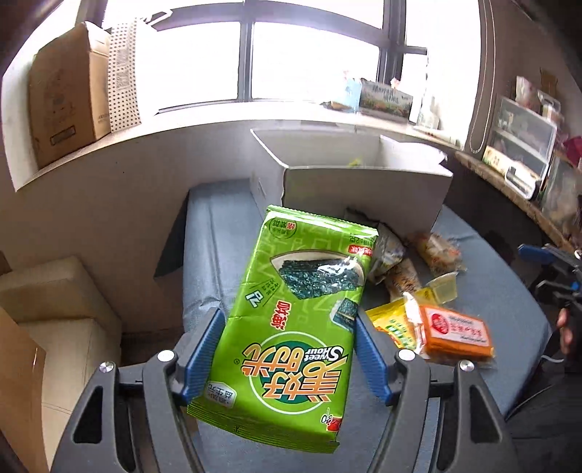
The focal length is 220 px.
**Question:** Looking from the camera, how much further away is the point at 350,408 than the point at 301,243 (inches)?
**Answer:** About 0.8 inches.

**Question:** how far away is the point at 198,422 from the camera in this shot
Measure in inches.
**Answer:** About 5.4 inches.

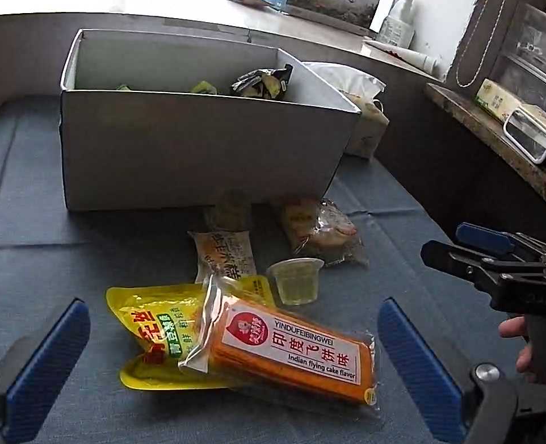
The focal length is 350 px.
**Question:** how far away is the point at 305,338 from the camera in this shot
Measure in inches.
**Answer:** About 9.6 inches.

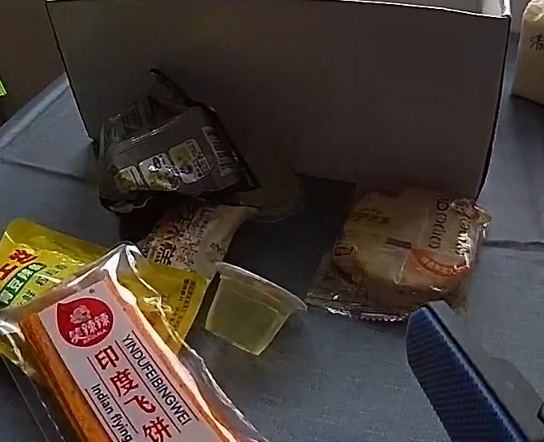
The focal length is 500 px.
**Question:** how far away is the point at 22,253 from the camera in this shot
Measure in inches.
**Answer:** About 10.2 inches.

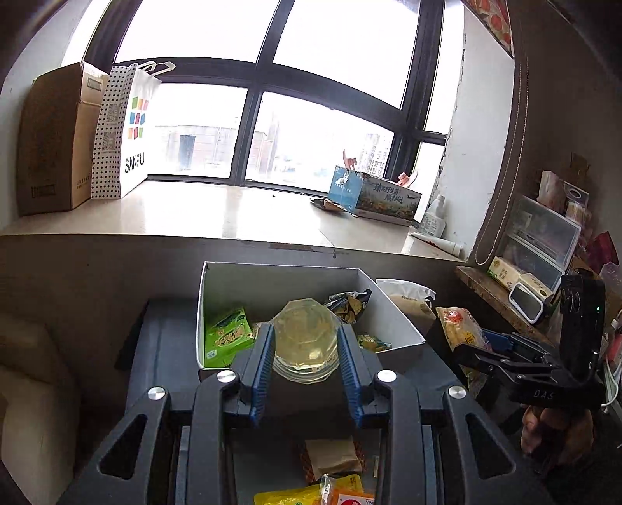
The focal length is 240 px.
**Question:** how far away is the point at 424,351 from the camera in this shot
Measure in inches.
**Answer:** About 18.0 inches.

